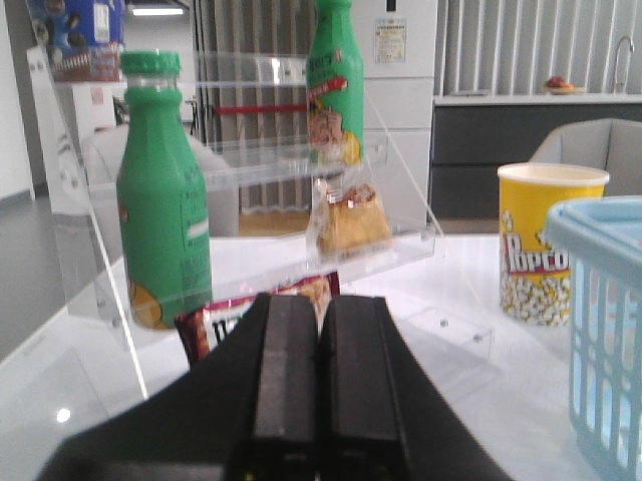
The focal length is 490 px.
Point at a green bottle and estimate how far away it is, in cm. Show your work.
Position in the image: (162, 190)
Opposite edges: (118, 192), (205, 184)
Size in the image = √((205 − 118)² + (192 − 184)²) = 87 px
Physical size ≈ 6.2 cm
Depth = focal length × physical size / size in the image = 490 × 6.2 / 87 = 34.9 cm
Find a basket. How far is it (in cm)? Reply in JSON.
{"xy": [598, 230], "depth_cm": 32.6}
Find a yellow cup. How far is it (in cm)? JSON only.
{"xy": [536, 270], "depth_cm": 57.4}
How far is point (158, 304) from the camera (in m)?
0.374
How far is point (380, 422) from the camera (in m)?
0.073
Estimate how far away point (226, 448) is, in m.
0.065
